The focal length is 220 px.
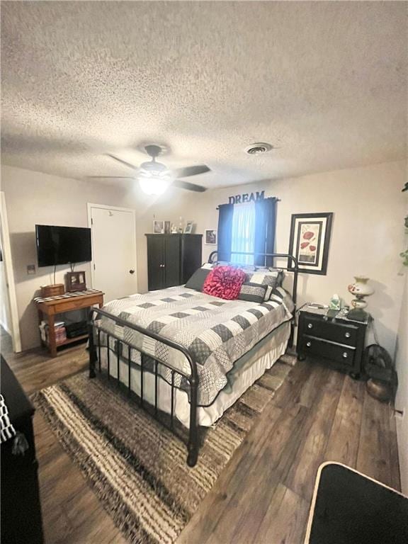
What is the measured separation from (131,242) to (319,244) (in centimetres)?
323

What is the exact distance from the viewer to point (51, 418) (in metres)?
1.93

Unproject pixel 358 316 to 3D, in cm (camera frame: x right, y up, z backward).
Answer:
(177, -52, -257)

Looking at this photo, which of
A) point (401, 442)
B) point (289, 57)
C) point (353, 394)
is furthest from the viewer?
point (353, 394)

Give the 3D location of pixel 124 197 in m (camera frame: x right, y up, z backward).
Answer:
(-1.45, 1.36, -4.06)

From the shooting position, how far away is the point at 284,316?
2.88 m

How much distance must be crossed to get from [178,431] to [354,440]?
141 cm

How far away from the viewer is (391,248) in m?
2.56

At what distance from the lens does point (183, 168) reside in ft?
8.75

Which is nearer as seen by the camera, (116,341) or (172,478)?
(172,478)

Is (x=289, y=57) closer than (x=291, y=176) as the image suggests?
Yes

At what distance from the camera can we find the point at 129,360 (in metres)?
1.99

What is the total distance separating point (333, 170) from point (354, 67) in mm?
1951

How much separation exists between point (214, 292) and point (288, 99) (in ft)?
6.93

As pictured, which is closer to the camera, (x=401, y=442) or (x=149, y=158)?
(x=401, y=442)

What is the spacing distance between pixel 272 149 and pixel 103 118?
154 centimetres

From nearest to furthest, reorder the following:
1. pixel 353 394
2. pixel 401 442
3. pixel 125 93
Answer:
pixel 125 93, pixel 401 442, pixel 353 394

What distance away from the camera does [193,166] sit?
2.71 meters

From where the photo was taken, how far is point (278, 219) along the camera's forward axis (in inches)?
132

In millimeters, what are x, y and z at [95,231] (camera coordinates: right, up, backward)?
(-1817, 681, -3725)

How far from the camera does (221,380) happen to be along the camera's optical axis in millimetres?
1673

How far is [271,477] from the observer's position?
149 centimetres

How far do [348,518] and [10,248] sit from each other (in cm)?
384
